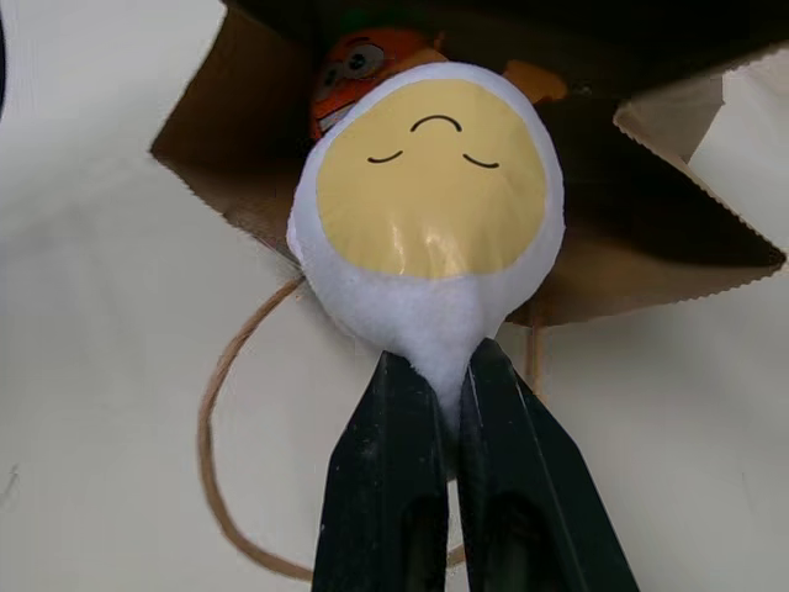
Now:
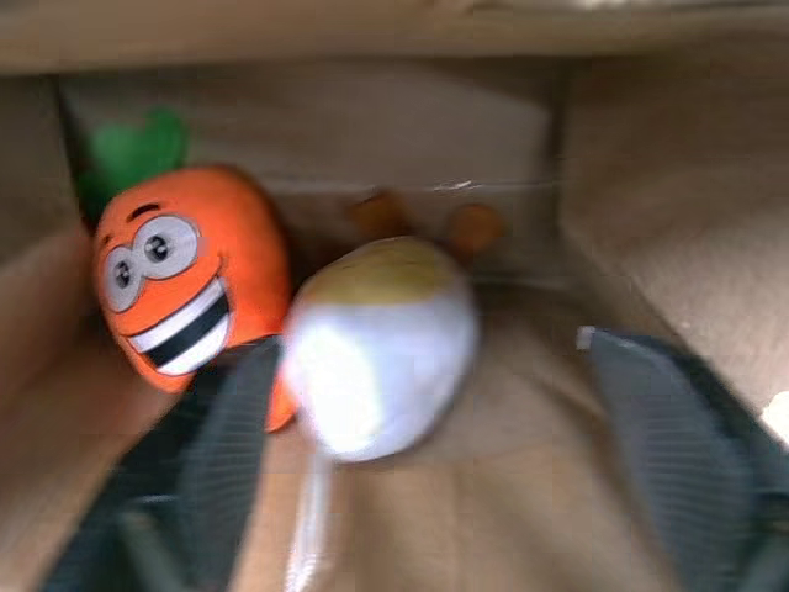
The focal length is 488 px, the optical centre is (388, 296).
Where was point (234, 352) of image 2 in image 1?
on the gripper
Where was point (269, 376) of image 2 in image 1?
on the gripper
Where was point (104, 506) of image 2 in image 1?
on the gripper
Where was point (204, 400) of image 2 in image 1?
on the gripper
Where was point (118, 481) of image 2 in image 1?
on the gripper
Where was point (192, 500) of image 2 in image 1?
on the gripper
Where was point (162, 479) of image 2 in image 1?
on the gripper
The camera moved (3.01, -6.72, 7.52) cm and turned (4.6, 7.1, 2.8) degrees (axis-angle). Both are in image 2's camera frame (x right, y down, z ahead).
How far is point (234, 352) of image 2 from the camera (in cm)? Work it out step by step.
In image 1: it moves with the camera, so can't triangulate
Estimated depth ≈ 9.0 cm
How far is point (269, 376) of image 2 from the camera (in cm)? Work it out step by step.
In image 1: it moves with the camera, so can't triangulate
Estimated depth ≈ 9.9 cm
